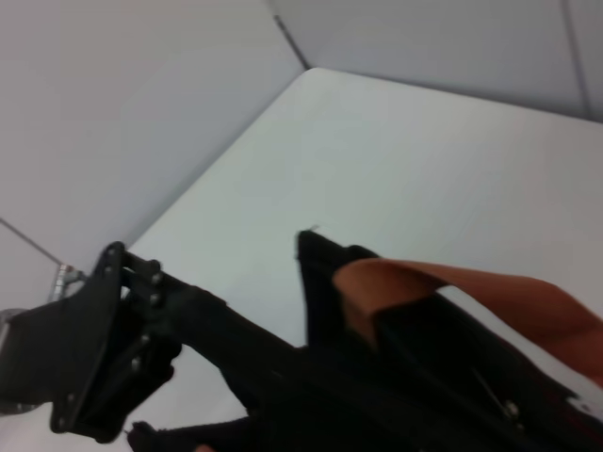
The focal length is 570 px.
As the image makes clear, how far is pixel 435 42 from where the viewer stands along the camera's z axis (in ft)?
1.84

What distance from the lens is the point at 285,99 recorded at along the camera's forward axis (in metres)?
0.75

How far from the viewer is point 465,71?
56.1cm

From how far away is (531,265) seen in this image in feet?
1.35

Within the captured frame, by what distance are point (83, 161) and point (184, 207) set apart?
0.433 feet

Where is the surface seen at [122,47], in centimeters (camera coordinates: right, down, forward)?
(-21.9, -21.3, 68.2)

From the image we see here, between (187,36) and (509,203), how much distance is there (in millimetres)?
469

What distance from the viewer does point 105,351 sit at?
247 millimetres

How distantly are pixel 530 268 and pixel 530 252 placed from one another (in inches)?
0.56

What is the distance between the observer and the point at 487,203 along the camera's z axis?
0.47m

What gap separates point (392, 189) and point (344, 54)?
24.9cm

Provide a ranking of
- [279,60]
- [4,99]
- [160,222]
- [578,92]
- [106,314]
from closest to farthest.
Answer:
[106,314] → [578,92] → [4,99] → [160,222] → [279,60]

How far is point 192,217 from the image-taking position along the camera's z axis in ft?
2.24

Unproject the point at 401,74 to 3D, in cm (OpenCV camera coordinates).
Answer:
(10.5, -17.2, 64.5)

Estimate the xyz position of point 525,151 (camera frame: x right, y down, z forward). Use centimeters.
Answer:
(18.2, -6.4, 48.3)

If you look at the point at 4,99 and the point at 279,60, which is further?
the point at 279,60

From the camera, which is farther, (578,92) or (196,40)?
(196,40)

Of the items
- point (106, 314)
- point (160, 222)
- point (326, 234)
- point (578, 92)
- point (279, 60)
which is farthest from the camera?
point (279, 60)

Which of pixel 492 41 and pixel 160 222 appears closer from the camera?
pixel 492 41

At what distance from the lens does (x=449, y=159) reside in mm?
523

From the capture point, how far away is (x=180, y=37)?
722 mm

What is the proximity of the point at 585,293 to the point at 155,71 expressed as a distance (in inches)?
21.88

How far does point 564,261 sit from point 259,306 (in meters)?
0.26
